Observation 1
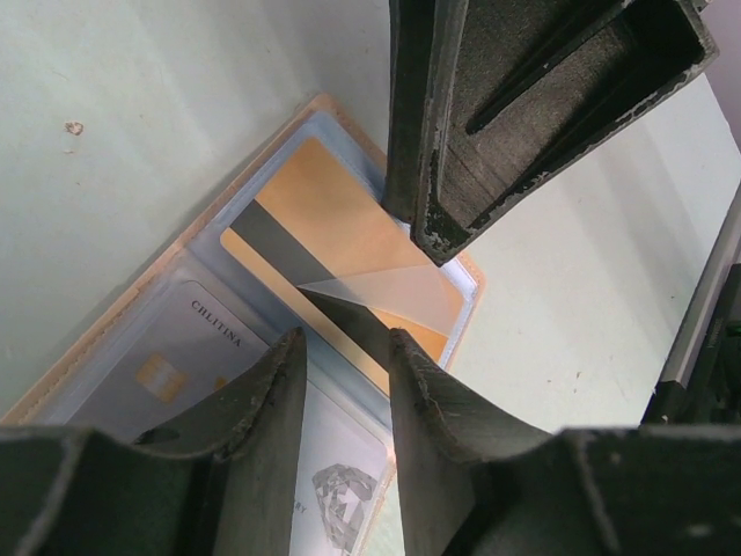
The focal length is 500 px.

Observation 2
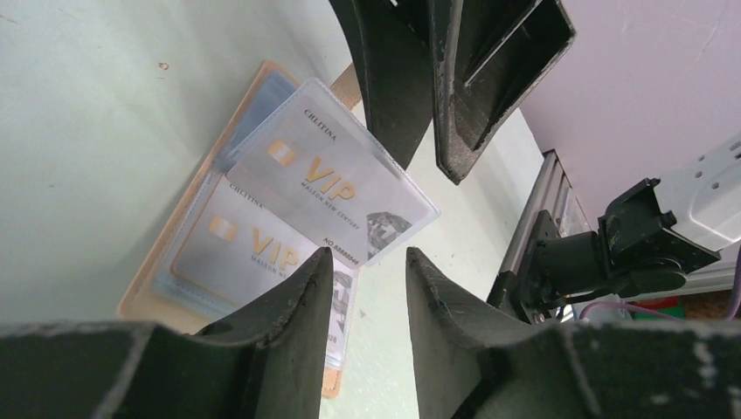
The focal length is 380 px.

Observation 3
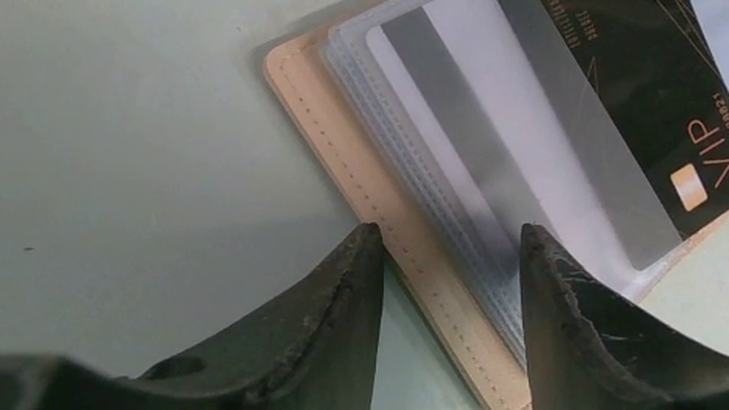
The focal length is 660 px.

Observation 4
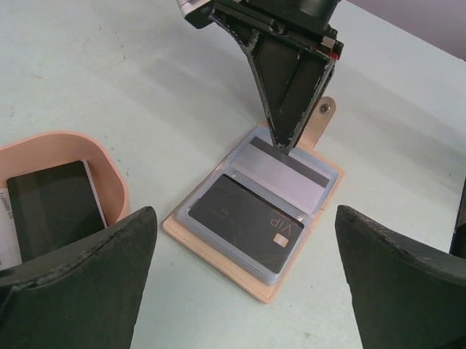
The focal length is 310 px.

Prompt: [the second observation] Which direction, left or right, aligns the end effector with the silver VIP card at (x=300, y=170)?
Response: left

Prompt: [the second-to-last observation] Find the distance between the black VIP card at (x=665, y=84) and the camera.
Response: approx. 18.0 cm

